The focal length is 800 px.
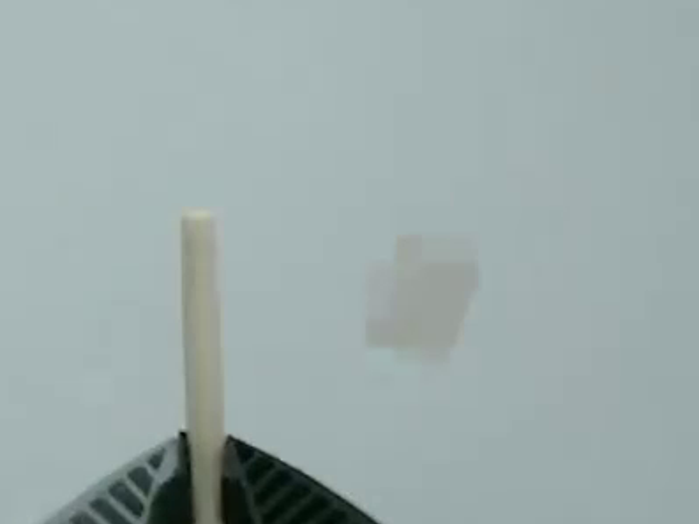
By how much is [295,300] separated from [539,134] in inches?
6.24

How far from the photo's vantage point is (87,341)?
403 millimetres

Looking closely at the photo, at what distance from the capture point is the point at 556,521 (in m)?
0.485

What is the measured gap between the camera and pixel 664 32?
1.476ft

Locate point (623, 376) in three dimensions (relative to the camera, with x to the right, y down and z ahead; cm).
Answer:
(16.0, 6.8, 48.0)

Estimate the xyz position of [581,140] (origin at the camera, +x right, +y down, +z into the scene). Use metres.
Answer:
(0.125, -0.065, 0.453)

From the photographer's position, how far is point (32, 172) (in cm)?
38.8

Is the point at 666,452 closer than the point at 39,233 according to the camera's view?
No

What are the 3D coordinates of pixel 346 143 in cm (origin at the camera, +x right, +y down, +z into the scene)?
(-0.2, -6.2, 42.6)

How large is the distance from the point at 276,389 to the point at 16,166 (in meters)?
0.176

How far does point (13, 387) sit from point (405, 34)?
0.272m

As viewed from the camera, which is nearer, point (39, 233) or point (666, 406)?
point (39, 233)

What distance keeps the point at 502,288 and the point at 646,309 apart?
0.088 m

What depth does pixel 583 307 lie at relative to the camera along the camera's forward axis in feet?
1.539

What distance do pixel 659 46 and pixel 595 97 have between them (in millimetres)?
41

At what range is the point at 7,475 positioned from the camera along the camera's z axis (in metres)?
0.398

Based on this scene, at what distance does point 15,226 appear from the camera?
0.389 metres

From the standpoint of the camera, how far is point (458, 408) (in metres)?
0.459

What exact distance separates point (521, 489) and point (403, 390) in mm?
99

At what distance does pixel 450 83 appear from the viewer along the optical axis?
433mm
